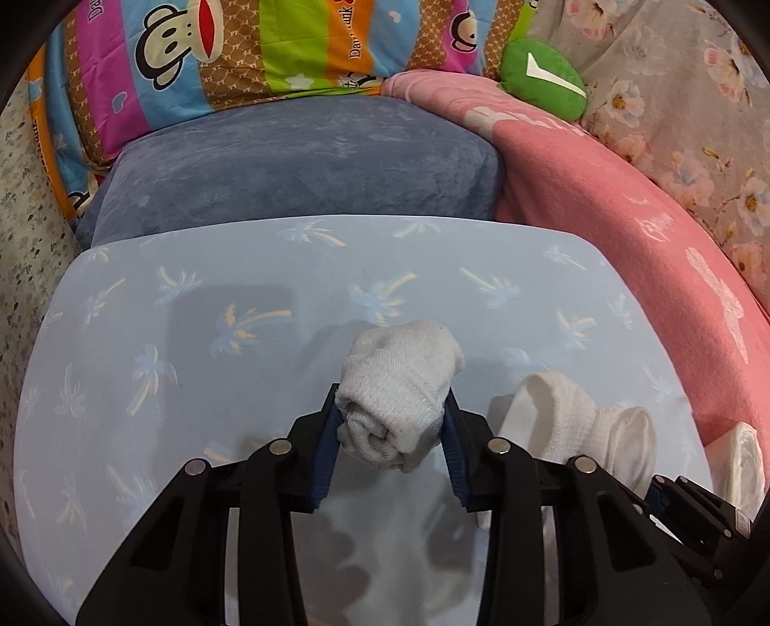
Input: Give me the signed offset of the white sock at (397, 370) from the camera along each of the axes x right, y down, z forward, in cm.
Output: (0.2, 1.8, 9.8)
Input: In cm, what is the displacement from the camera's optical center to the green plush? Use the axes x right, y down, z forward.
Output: (44.8, -77.8, 69.1)
